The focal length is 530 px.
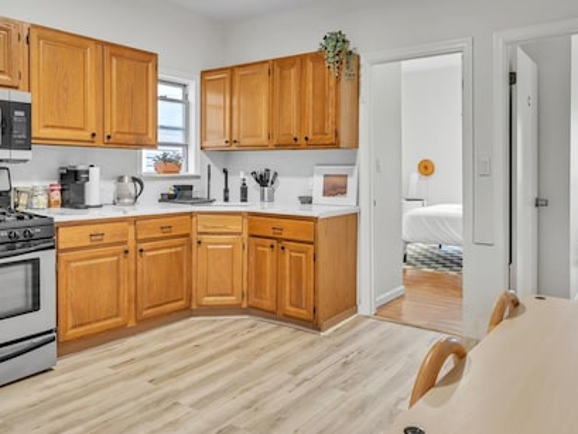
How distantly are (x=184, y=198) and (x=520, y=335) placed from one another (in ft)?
12.9

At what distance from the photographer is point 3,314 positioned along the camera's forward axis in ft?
9.83

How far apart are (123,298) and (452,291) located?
317 cm

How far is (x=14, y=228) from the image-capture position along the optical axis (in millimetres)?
3047

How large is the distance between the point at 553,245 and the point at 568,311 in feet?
10.6

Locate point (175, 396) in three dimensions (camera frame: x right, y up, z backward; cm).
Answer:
(-60, -96, -281)

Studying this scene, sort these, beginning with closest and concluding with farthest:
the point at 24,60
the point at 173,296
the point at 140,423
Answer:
the point at 140,423
the point at 24,60
the point at 173,296

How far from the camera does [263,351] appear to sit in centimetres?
356

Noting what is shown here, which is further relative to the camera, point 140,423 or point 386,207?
point 386,207

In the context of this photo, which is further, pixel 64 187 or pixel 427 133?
pixel 427 133

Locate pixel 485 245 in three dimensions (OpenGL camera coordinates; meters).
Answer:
(1.43, -0.21, -3.78)

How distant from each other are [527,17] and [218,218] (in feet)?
8.77

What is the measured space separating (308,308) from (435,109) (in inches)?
224

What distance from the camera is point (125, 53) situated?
411 centimetres

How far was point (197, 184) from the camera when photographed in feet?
17.0

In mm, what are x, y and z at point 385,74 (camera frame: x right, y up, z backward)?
(842, 1238, -4645)

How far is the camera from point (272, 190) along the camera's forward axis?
5009 mm

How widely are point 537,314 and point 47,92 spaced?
10.9 ft

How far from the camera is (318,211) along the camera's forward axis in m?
4.05

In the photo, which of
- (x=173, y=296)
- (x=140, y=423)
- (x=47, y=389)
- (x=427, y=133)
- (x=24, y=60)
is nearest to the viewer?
(x=140, y=423)

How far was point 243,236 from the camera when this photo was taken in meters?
4.36

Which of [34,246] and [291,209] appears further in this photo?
[291,209]

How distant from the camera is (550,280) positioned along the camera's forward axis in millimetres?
4484
